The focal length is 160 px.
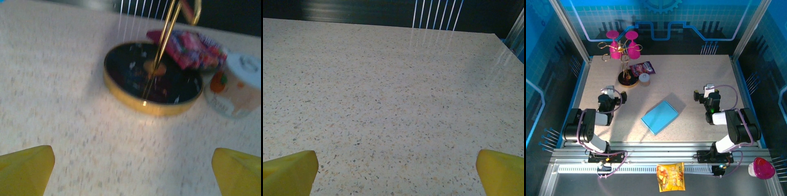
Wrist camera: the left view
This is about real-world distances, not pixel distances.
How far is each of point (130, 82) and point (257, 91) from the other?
15.4 cm

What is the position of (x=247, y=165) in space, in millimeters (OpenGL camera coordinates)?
(51, -29, -68)

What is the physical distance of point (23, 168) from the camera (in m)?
0.070

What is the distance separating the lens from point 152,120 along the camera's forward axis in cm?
20.3

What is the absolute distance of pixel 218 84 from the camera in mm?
222

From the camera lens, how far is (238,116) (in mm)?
224

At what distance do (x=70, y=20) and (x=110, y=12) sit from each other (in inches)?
4.52

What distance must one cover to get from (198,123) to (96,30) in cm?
26.9

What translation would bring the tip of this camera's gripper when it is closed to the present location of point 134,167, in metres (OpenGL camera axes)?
(0.003, -0.036, -0.067)

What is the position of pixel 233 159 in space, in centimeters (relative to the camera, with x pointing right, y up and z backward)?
(4.9, -2.9, -7.5)

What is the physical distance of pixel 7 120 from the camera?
0.170 meters

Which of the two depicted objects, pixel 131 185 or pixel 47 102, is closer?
pixel 131 185

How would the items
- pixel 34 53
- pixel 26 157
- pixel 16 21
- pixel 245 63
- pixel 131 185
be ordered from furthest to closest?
pixel 16 21 → pixel 34 53 → pixel 245 63 → pixel 131 185 → pixel 26 157

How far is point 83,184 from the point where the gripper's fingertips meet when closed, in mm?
79

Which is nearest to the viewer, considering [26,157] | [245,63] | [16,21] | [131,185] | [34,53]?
[26,157]

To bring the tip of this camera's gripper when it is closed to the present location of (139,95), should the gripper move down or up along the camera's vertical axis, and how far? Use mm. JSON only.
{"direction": "up", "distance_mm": 37}

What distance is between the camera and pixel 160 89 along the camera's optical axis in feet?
0.698

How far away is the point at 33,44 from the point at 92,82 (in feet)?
0.444

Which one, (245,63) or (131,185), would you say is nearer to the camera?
(131,185)

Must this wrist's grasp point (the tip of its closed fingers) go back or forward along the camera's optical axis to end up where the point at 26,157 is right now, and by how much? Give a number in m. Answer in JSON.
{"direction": "back", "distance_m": 0.018}

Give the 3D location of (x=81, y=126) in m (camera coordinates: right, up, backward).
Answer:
(-0.056, -0.033, -0.181)

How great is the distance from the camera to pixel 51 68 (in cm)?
23.5

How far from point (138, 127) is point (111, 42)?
0.632ft

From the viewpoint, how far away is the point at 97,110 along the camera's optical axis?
0.199 m

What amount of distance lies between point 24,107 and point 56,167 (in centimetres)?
8.5

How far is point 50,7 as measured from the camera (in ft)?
1.227
